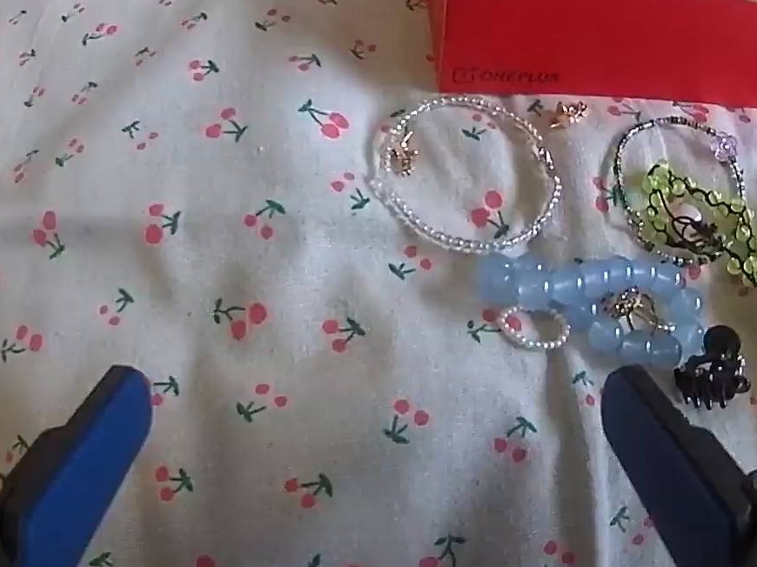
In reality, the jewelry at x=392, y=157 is 6.6 centimeters wide.
